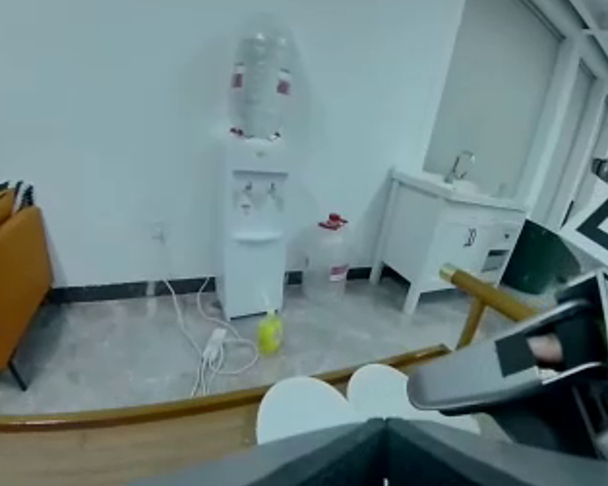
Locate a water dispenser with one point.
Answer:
(258,194)

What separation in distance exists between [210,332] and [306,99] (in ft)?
4.069

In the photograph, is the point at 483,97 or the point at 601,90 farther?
the point at 601,90

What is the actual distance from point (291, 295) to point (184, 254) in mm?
635

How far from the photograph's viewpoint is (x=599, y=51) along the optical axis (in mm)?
1870

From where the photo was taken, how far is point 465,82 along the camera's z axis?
176.0cm

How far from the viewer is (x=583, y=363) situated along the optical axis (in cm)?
8.5

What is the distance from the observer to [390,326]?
155.5 centimetres

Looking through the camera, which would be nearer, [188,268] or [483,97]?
[188,268]

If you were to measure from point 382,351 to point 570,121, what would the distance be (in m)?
3.324

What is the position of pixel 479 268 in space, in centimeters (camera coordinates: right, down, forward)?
(120.1, 15.9, 177.0)

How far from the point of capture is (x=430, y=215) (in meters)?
1.514

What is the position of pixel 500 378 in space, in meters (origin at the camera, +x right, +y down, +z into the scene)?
(0.089, 0.063, 0.106)

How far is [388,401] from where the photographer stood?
317mm

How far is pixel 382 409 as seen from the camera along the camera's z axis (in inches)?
12.19

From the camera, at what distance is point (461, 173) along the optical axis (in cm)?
187.6

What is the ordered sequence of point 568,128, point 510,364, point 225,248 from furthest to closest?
point 568,128, point 225,248, point 510,364

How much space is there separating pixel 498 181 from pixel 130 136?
8.775 feet
